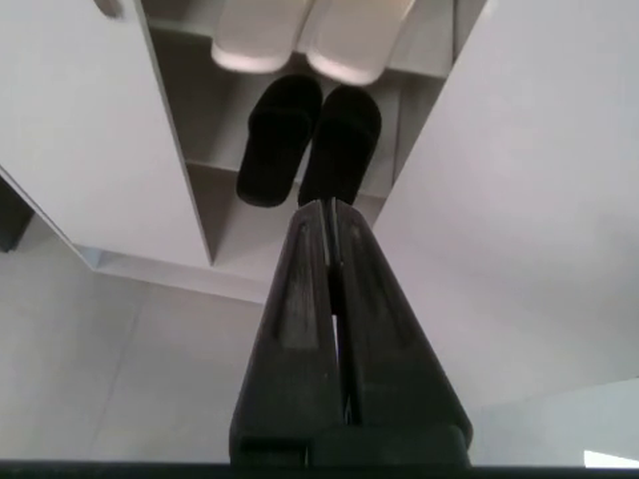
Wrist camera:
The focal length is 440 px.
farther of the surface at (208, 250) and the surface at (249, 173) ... The surface at (208, 250).
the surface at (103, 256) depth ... 85 cm.
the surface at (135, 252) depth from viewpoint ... 77 cm.
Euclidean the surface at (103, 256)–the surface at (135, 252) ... 13 cm.
